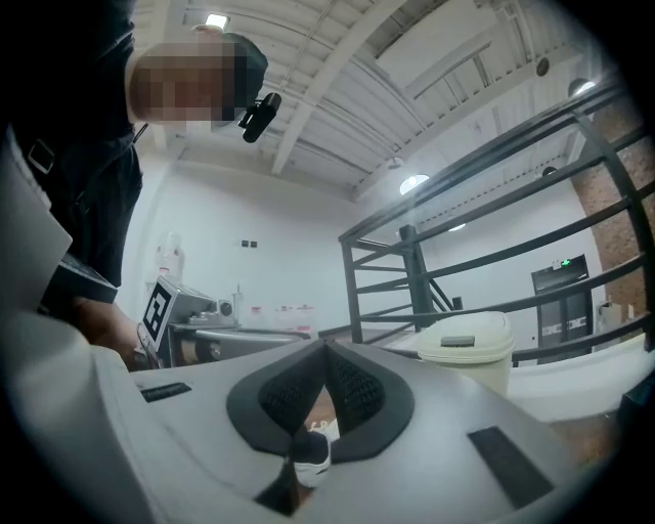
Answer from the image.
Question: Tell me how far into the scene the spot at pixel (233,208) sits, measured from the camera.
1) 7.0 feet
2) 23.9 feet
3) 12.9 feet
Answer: 1

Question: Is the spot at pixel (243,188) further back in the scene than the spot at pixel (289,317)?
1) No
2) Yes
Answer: 2

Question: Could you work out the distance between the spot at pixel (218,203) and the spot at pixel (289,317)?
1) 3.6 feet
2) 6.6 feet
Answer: 2

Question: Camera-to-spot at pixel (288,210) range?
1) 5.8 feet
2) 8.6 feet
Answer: 2

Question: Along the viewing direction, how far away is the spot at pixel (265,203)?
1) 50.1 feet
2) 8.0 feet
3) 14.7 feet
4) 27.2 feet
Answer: 2

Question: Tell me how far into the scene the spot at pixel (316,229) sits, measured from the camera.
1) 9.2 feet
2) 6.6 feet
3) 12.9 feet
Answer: 1

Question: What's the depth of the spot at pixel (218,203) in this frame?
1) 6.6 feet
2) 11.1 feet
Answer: 1

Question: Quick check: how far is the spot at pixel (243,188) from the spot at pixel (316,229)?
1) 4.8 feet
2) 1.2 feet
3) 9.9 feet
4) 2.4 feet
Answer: 1

